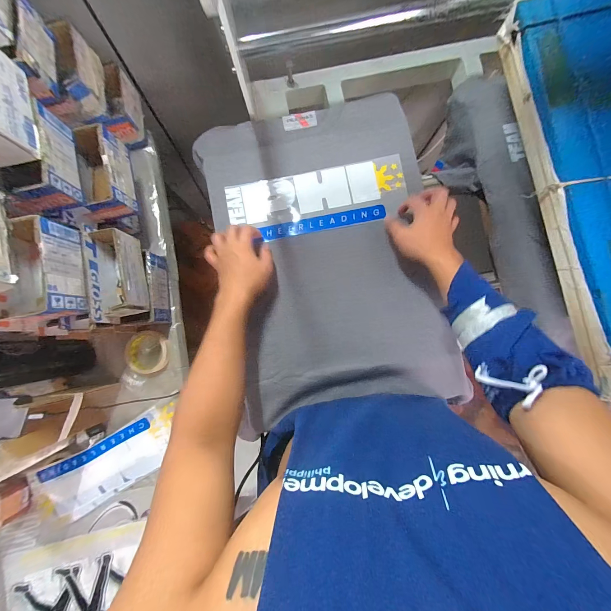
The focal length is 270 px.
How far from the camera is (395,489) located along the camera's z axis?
0.743ft

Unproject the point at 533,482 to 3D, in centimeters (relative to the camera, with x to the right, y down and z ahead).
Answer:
(16.8, 13.0, 19.6)

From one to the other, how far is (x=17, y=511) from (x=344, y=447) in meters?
0.805

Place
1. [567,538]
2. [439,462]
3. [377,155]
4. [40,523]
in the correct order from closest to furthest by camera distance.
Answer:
[567,538]
[439,462]
[377,155]
[40,523]

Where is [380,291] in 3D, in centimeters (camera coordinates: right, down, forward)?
(13.5, -2.6, 47.8)

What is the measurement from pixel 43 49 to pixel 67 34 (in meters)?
0.077

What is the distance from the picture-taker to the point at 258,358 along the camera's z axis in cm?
48.5

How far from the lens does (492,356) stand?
1.075 feet

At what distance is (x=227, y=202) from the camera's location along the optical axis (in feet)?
1.671

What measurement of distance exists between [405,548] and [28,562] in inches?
35.79

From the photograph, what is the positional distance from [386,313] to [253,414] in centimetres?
30.7

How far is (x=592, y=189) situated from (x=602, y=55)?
0.209m

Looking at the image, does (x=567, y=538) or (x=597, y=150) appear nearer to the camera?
(x=567, y=538)

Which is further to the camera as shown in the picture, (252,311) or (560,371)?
(252,311)

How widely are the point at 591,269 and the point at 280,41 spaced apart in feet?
2.358

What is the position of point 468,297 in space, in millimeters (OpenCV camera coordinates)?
(229, -12, 375)

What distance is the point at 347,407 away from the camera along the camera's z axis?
42.0 cm

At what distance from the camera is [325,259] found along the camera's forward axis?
491 millimetres

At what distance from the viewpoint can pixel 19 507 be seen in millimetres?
591

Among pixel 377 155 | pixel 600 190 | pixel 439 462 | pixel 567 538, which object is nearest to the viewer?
pixel 567 538

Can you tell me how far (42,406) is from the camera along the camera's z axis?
18.11 inches

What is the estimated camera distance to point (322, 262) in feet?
1.613

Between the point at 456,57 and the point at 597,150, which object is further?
the point at 456,57
